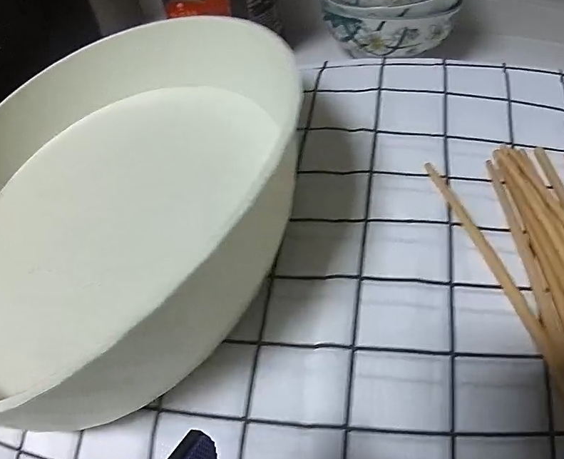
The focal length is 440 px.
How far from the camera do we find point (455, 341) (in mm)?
190

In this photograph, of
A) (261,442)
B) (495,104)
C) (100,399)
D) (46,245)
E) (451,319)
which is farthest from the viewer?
(495,104)

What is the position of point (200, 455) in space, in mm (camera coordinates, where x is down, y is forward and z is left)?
(55, 99, 23)

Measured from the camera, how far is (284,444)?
17.5 centimetres

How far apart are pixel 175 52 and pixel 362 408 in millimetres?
280

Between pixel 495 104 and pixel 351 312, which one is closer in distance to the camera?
pixel 351 312

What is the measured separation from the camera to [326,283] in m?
0.223

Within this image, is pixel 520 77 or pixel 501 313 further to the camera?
pixel 520 77

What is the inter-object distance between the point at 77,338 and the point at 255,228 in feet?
0.381

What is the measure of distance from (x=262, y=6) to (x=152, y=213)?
7.90 inches

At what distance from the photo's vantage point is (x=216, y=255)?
0.493ft

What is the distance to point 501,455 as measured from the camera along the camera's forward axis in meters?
0.151

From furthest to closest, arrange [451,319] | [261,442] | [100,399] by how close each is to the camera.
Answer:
[451,319]
[261,442]
[100,399]

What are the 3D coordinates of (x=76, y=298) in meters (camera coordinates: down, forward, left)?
(0.032, 0.223, 0.116)

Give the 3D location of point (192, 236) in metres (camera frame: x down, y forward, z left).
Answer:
(0.003, 0.231, 0.048)

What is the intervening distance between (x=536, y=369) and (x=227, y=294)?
0.477 feet

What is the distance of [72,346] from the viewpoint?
0.669 feet

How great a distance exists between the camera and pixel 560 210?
21.8 cm

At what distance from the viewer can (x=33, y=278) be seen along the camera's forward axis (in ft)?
0.792

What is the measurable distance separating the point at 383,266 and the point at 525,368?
8.9 centimetres

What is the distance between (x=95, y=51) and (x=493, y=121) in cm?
30.9

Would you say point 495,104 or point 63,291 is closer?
point 63,291

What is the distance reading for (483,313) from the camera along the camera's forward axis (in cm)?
19.6
